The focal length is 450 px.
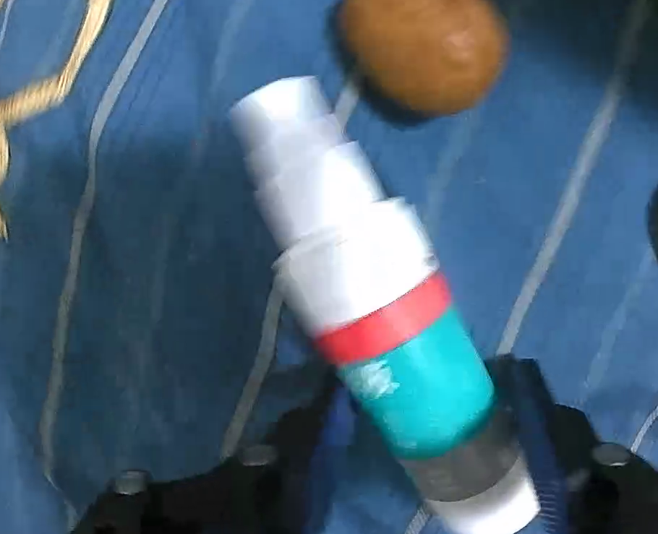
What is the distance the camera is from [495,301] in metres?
0.126

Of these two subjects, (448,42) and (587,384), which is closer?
(448,42)

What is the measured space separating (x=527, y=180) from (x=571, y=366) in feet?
0.212

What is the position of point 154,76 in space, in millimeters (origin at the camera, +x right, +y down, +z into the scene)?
(-56, -56, 120)

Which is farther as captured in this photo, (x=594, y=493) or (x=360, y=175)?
(x=360, y=175)

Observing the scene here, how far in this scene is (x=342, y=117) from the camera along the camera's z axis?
118mm

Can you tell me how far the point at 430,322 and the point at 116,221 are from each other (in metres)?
0.102

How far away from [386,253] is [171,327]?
81 mm

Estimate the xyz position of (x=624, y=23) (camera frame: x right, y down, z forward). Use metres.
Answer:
(0.088, -0.078, 0.100)

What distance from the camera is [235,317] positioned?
0.442ft

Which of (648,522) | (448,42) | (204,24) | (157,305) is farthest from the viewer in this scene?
(157,305)

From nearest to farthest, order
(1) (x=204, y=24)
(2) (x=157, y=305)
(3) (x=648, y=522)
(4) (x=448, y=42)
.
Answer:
(3) (x=648, y=522) < (4) (x=448, y=42) < (1) (x=204, y=24) < (2) (x=157, y=305)

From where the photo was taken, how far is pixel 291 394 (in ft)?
0.456

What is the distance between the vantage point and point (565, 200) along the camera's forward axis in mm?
116

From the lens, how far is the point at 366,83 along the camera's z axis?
4.54 inches

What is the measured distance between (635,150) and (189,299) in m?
0.147

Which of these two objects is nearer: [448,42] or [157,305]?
[448,42]

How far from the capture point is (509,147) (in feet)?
0.377

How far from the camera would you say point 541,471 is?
7.8 centimetres

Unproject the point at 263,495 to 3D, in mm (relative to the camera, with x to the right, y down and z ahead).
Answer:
(-15, 43, 77)

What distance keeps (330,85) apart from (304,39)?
1.6cm

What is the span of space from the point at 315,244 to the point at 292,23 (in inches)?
2.62

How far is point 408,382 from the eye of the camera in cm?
9.8
